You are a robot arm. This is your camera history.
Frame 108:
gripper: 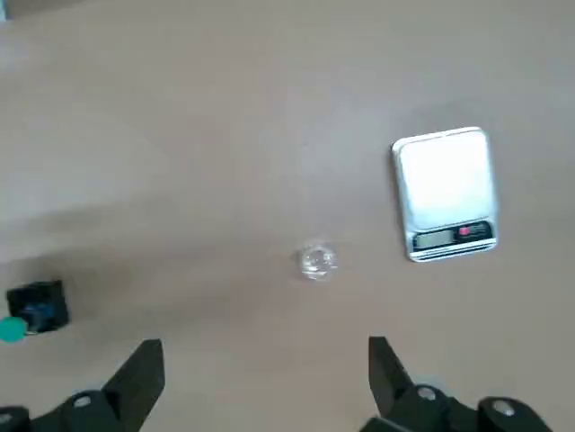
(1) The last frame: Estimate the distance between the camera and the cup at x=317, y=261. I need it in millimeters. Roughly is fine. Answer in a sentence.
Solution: The range from the camera to the cup at x=317, y=261 is 584 mm.
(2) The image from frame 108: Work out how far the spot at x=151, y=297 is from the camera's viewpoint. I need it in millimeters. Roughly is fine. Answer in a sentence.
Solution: The z-distance from the camera to the spot at x=151, y=297 is 585 mm.
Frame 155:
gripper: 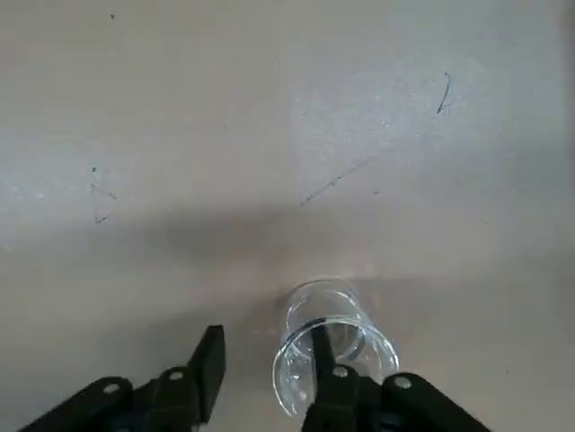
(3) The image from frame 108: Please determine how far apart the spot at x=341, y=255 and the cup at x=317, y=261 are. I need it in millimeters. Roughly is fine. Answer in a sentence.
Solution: Going straight from the spot at x=341, y=255 to the cup at x=317, y=261 covers 42 mm.
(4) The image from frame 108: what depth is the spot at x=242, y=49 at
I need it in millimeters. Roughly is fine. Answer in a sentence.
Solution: The picture puts the spot at x=242, y=49 at a depth of 553 mm.
